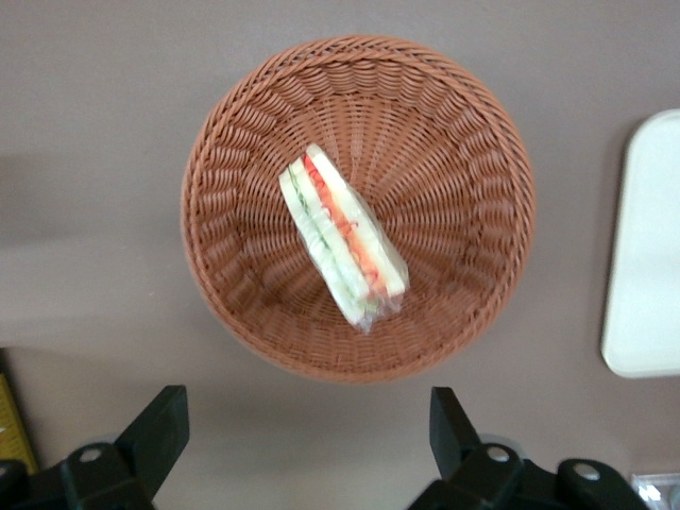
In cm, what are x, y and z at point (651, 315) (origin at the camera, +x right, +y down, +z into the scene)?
(32.0, 5.6, 42.4)

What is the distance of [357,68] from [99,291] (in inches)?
13.03

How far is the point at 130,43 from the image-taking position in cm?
34.8

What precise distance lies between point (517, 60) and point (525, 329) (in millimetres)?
261

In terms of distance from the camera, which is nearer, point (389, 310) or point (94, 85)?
point (389, 310)

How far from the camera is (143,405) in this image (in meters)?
0.46

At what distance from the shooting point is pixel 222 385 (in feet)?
1.48

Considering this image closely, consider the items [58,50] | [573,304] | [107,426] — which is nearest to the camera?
[58,50]

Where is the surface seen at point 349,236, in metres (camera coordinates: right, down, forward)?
(0.005, -0.018, 0.310)

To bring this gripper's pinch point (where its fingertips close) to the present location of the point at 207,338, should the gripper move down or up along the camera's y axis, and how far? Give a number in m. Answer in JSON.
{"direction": "down", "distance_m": 0.030}

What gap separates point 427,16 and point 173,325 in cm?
37.8

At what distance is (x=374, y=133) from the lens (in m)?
0.36

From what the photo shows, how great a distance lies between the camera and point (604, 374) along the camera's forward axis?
447mm

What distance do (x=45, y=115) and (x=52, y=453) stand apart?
378 mm

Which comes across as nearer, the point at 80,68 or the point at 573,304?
the point at 80,68

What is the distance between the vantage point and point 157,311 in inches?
16.68

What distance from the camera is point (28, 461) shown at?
45.8 cm

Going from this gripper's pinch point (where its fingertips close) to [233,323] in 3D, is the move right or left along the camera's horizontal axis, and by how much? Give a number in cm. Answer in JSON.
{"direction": "left", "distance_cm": 8.6}

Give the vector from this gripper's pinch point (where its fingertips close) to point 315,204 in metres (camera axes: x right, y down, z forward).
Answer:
(-0.010, -0.097, 0.167)

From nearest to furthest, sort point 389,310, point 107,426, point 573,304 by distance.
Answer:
point 389,310 → point 573,304 → point 107,426

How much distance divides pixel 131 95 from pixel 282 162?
145 millimetres

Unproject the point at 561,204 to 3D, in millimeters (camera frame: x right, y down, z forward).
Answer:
(208, -53, 391)

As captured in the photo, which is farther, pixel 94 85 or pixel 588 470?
pixel 94 85

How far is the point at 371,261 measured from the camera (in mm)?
298

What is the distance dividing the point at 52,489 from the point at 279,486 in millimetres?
451

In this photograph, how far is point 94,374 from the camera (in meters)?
0.45

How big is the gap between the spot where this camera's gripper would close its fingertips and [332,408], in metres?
0.32
